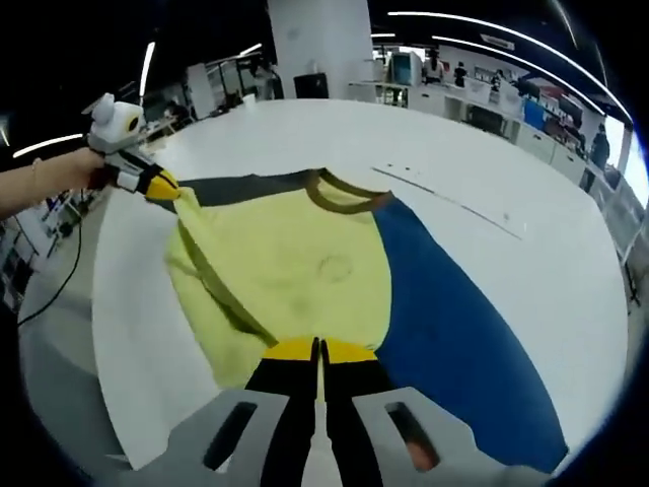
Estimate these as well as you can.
Operator: How much extra distance from the camera does the point at column 476, row 93 have compared with the point at column 462, row 156, in m?
Robot: My estimate is 0.809 m.
Operator: how far away is the point at column 372, row 406 from the camera in this shot
Answer in m.
Robot: About 0.051 m from the camera.
Operator: What's the 3D distance the point at column 462, row 156 to the point at column 452, row 164, in m?
Robot: Around 0.074 m.
Operator: Report the depth value at the point at column 233, row 235. Answer in m.
Robot: Roughly 0.266 m from the viewpoint.
